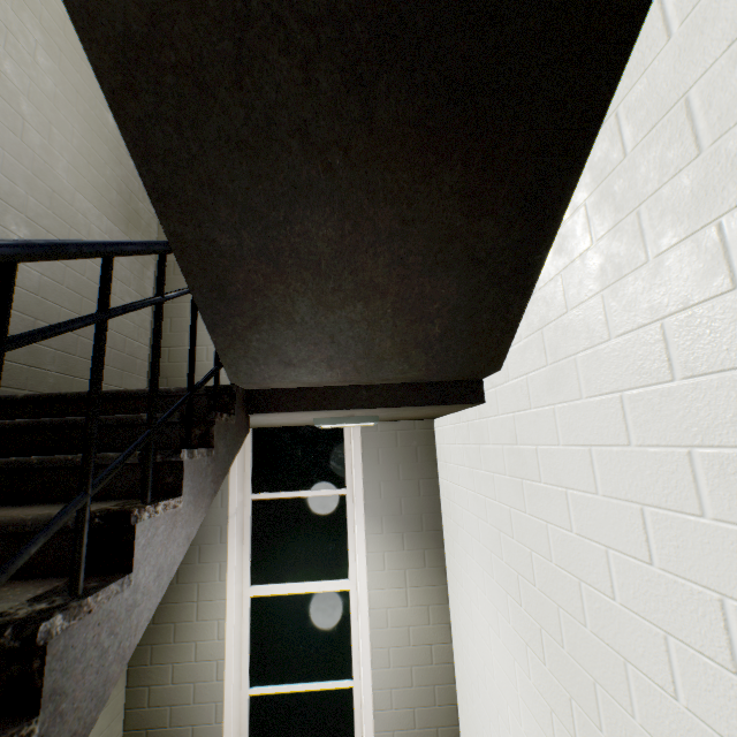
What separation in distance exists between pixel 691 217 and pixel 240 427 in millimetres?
2105

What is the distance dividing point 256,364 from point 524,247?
1.37m

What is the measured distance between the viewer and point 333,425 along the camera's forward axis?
10.4ft

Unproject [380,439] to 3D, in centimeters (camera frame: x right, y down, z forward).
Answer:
(13, 74, 384)

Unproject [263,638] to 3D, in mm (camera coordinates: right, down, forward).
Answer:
(-1033, 2646, 3611)

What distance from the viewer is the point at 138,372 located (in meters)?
3.74

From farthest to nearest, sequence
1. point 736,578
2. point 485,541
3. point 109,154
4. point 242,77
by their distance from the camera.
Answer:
point 109,154 → point 485,541 → point 242,77 → point 736,578

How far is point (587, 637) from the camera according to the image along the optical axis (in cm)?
137

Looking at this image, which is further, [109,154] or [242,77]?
[109,154]

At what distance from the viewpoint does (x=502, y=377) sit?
205cm

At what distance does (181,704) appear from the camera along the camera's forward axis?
3.32 meters

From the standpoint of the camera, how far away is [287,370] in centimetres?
197

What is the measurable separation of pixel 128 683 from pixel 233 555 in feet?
4.53

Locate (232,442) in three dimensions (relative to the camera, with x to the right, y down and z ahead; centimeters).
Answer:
(-74, 40, 200)

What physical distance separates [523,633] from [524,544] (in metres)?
0.50

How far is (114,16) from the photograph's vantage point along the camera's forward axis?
93cm

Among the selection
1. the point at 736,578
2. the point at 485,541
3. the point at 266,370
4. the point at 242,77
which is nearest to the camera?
the point at 736,578

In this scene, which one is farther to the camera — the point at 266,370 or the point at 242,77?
the point at 266,370

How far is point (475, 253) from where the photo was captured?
150 centimetres

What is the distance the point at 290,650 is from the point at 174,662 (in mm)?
1046

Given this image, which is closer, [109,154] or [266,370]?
[266,370]

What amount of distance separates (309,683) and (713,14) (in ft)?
16.0

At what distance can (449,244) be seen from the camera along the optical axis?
146 cm
